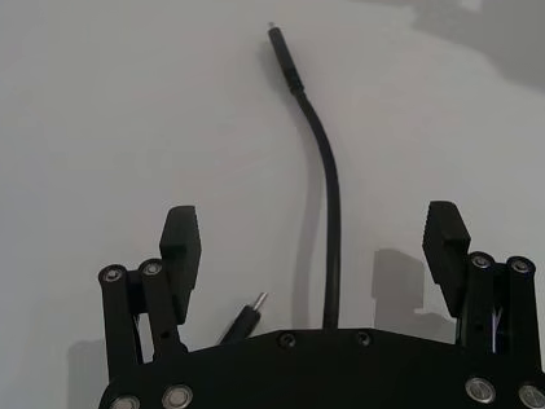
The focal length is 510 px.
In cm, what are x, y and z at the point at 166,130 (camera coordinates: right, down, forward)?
(-5.0, -3.5, 24.3)

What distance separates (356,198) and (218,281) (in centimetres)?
6.5

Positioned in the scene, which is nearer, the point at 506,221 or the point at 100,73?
the point at 506,221

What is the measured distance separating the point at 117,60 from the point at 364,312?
193 mm

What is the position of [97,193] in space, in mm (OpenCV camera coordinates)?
(-77, -5, 228)

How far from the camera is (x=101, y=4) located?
31.4cm

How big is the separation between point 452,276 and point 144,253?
119 mm

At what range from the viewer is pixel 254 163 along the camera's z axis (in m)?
0.225

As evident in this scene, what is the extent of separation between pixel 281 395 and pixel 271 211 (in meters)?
0.112

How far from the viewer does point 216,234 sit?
0.205 m

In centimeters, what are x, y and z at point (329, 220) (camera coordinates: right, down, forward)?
(2.3, 0.6, 20.2)

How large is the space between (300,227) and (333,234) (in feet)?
0.047

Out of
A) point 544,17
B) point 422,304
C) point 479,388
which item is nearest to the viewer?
point 479,388

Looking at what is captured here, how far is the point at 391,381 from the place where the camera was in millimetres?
104

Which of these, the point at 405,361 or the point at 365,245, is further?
the point at 365,245

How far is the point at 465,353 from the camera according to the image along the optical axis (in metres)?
0.109

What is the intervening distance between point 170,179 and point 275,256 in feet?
0.205

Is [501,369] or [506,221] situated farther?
[506,221]

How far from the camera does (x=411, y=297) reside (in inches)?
7.17

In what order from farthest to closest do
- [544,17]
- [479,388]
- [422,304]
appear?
[544,17]
[422,304]
[479,388]

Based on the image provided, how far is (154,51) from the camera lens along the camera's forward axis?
0.280 metres

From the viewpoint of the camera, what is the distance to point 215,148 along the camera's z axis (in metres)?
0.233

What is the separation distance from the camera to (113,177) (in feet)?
0.759
